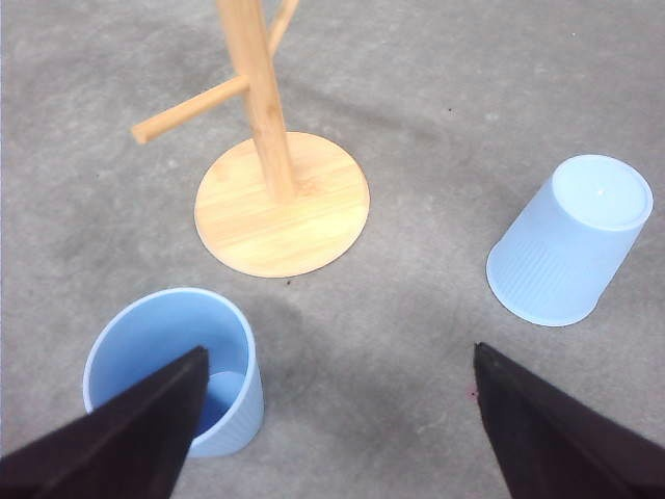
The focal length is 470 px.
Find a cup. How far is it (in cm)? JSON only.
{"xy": [564, 248], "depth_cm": 28.5}
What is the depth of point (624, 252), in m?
0.29
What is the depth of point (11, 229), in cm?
40.8
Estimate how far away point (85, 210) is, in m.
0.42
